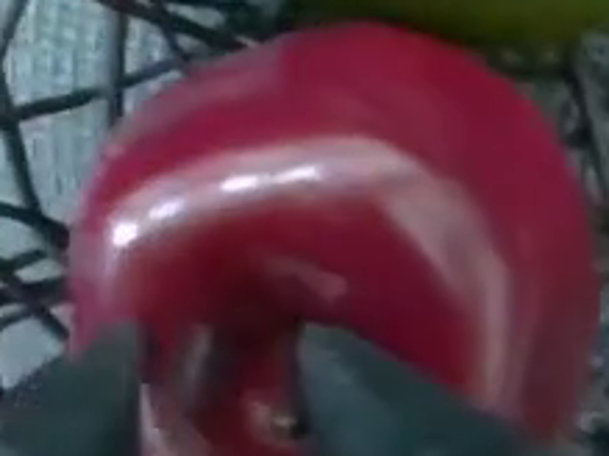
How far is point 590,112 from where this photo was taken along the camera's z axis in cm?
18.7

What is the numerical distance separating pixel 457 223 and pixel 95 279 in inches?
1.75

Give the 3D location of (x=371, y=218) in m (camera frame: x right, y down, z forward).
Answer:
(0.007, -0.001, 0.108)

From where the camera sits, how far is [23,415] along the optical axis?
76mm

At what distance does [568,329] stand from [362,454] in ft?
0.16

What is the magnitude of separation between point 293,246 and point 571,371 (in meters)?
0.04

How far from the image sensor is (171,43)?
0.17 metres

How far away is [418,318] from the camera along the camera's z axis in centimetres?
11.0

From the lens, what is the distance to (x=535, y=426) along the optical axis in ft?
0.40

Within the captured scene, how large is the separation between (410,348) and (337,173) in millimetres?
23

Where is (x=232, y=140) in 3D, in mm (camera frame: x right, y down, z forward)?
(-9, -11, 110)

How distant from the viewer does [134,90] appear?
0.18 metres

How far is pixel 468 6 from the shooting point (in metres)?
0.13

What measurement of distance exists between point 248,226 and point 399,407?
3.2cm

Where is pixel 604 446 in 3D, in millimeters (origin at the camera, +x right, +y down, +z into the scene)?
(62, 46, 207)

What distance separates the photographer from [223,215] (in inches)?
4.23

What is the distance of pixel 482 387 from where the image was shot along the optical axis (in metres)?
0.11

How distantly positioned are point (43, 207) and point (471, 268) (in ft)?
0.32
